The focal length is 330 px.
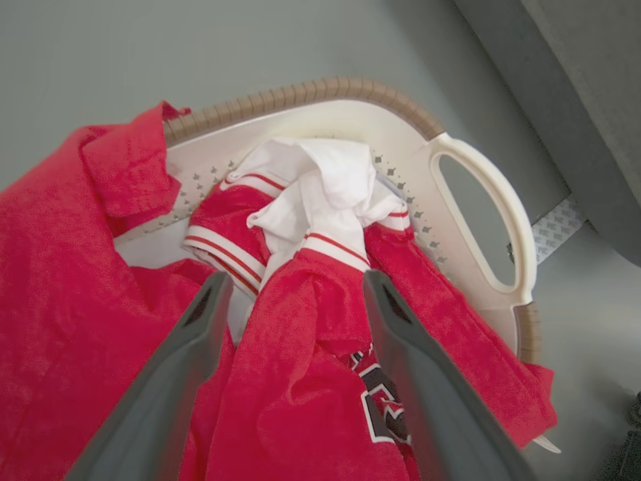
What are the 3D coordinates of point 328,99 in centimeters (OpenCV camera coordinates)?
(0.5, -8.8, 20.6)

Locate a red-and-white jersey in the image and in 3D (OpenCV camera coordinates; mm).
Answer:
[296,381], at (-14, 82, 185)

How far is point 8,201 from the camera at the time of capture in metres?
0.134

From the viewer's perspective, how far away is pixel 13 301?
0.134 metres

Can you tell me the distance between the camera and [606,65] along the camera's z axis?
11.33 inches

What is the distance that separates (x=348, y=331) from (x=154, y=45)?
1.143ft

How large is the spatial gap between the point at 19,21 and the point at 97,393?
0.385 meters

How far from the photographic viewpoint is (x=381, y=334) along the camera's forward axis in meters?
0.087

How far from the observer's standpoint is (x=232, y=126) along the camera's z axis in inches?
7.50

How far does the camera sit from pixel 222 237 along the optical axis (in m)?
0.244

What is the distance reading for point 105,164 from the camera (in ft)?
0.493

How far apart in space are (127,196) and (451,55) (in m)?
0.431

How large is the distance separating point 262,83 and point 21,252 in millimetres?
290

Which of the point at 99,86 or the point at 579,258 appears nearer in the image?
the point at 99,86

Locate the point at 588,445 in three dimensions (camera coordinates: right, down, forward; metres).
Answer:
(0.308, 0.235, 0.373)

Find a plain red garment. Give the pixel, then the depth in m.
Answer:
[23, 314], 0.136 m

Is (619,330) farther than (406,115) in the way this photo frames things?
Yes

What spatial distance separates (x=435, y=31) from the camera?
428mm

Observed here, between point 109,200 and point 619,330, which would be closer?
point 109,200
